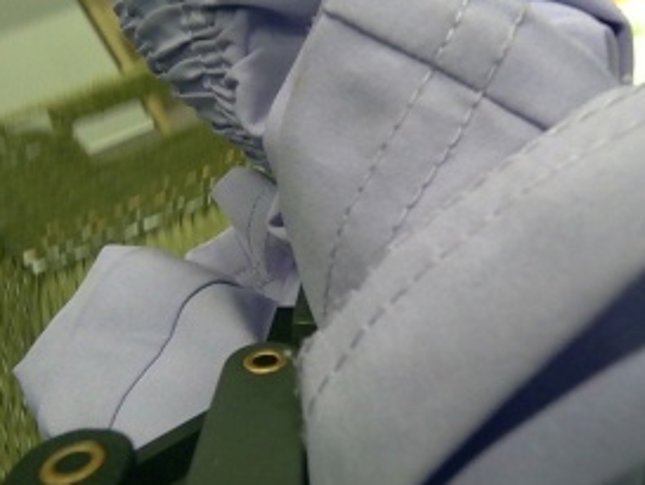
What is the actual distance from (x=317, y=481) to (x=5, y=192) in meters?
0.317

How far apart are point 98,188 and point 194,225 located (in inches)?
2.58

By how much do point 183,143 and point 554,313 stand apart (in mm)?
312

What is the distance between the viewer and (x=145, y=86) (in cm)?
29.8

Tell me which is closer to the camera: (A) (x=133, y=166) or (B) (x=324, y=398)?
(B) (x=324, y=398)

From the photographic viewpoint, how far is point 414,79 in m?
0.085

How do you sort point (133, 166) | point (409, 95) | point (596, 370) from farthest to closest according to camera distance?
point (133, 166), point (409, 95), point (596, 370)

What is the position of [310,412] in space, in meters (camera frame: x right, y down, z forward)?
(-0.001, 0.023, 0.070)

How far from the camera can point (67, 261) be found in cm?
36.2

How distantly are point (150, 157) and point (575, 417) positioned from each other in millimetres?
319

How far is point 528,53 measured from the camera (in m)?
0.081

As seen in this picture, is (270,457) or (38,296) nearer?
(270,457)

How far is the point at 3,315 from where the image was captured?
1.012ft

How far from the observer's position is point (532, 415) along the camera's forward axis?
57 millimetres

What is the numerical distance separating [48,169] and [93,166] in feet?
0.079

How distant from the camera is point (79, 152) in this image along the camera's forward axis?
1.036 ft

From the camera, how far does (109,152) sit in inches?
12.72

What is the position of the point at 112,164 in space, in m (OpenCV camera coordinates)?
(-0.130, -0.049, 0.328)

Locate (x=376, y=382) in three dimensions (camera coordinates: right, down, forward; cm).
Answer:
(0.7, 1.7, 6.3)

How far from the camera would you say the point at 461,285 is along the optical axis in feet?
0.194

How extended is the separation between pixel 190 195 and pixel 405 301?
1.040 ft

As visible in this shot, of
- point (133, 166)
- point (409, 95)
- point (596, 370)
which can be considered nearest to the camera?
point (596, 370)

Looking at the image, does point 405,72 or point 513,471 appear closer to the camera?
point 513,471
